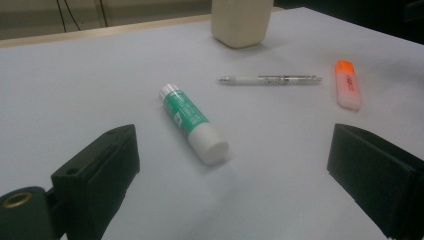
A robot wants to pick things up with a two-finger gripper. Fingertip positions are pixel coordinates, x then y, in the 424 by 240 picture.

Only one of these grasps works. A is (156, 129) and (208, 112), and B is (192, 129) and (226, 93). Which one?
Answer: A

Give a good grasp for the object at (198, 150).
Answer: [[163, 151], [207, 107]]

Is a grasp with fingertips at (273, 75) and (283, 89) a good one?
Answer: Yes

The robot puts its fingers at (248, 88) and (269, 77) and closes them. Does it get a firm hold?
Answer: No

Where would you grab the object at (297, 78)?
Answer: [[276, 72], [293, 93]]

